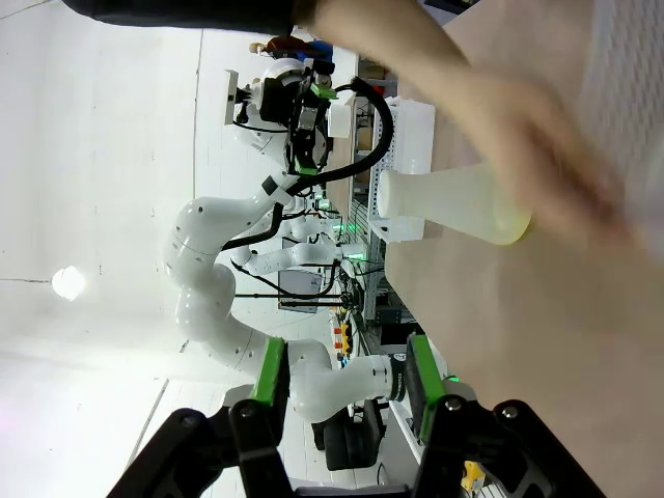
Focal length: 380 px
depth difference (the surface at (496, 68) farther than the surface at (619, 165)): 190 mm
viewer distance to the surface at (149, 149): 3638 mm
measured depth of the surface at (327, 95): 379 mm
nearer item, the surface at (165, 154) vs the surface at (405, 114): The surface at (405, 114)
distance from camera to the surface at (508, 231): 416 mm
